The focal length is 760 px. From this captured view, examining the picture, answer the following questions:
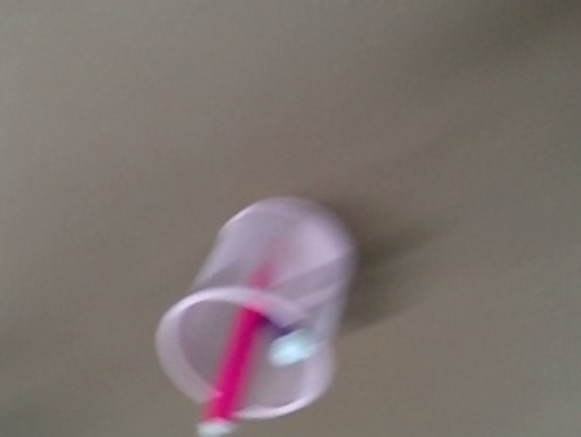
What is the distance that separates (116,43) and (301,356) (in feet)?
0.681

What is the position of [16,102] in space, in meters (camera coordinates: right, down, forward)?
(-0.178, -0.076, 0.471)

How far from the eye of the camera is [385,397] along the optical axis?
534 mm

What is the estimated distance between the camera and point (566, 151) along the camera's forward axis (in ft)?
1.348

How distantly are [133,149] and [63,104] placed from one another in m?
0.053

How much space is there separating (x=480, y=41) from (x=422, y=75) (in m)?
0.032

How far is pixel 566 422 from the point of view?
50.7 cm

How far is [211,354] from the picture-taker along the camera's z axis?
0.444m

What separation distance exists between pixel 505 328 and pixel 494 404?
0.212 feet

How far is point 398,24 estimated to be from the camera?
394 millimetres

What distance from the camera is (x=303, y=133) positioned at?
438 millimetres

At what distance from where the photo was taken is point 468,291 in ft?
1.544

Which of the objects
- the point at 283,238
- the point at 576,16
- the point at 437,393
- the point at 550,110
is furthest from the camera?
the point at 437,393

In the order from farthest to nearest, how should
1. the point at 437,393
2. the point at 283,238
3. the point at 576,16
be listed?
the point at 437,393, the point at 283,238, the point at 576,16

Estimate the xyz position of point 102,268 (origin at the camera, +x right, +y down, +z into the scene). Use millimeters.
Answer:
(-136, 36, 533)

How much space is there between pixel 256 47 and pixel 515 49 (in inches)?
5.15

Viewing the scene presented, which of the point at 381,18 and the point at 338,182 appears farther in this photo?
the point at 338,182

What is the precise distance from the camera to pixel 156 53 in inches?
16.96

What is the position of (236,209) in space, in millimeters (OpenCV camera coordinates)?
(-35, -5, 477)

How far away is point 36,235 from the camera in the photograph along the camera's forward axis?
0.531m

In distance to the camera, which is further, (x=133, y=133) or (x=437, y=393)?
(x=437, y=393)

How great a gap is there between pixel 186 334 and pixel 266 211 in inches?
3.46

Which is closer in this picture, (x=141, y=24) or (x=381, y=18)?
(x=381, y=18)
